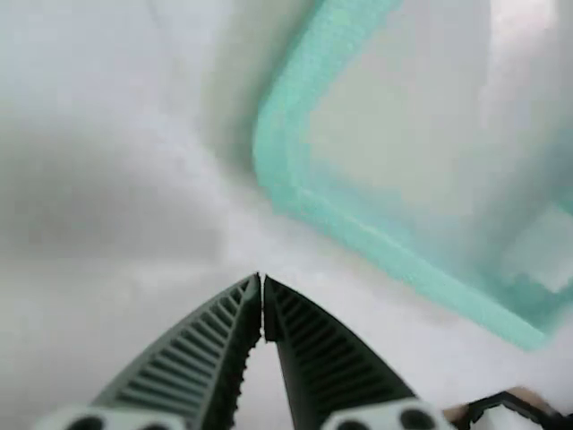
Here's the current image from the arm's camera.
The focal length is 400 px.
| depth of the surface at (136, 370) | 8.9 cm. |
| depth of the surface at (287, 55) | 12.8 cm. |
| depth of the surface at (303, 362) | 9.6 cm. |
| depth of the surface at (184, 347) | 9.5 cm. |
| depth of the surface at (294, 340) | 10.1 cm. |
| depth of the surface at (239, 271) | 17.4 cm. |
| the surface at (314, 313) z-depth | 10.8 cm. |
| measured distance the surface at (184, 347) to the surface at (239, 271) | 7.9 cm. |
